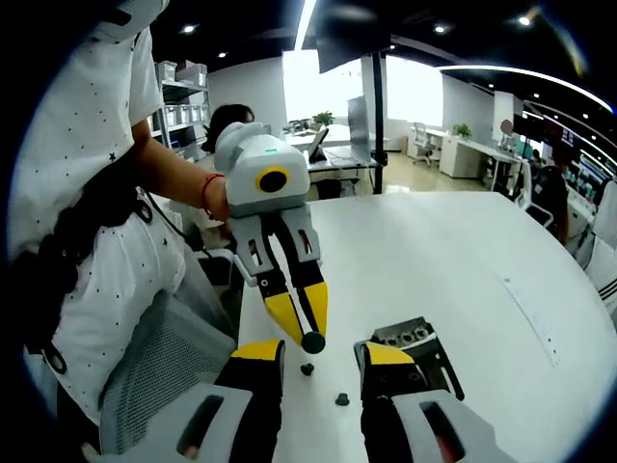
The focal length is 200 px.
1. Does the gap between the lens and the dark rubber stopper at (314,341) exceed 0.08 metres? Answer yes or no.
Yes
2. How do point (167,270) and point (377,206) compare, which is closer to the camera?
point (167,270)
3. Of point (183,369) and point (245,305), which sits deeper in the scene?
point (245,305)
4. How far into the scene is point (447,204), counting from the camera, in meters?
0.603
5. Which of point (347,353) and point (367,320) is at the greater distance from the camera?
point (367,320)
